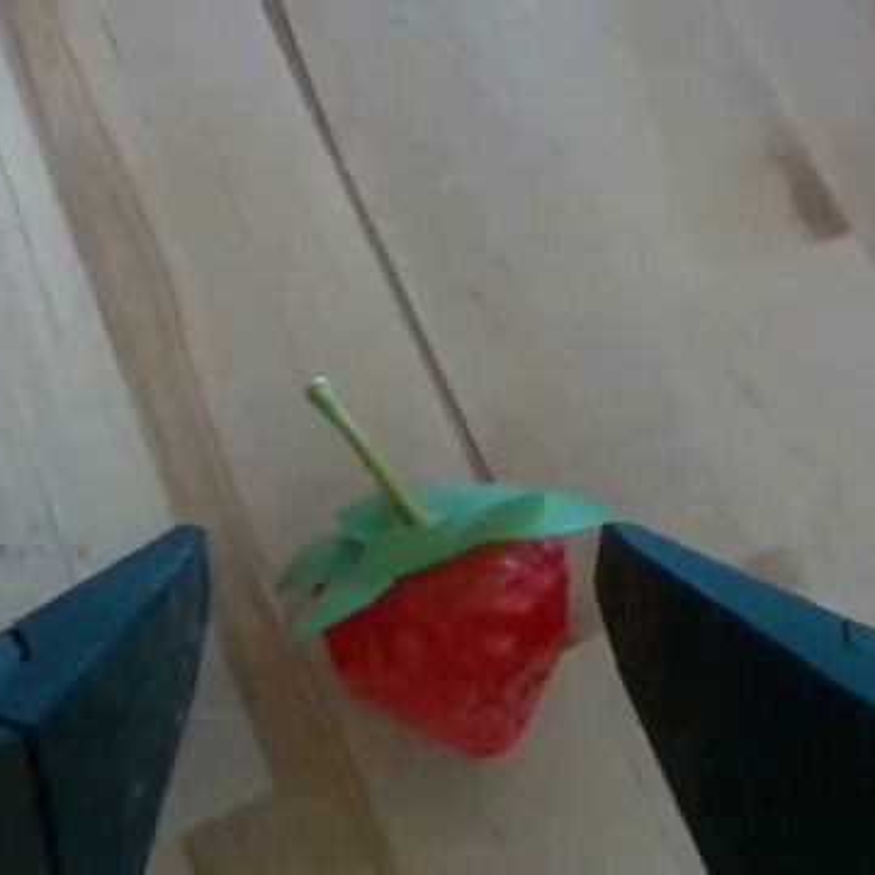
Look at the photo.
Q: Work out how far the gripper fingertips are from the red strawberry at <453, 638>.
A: My estimate: 16mm.
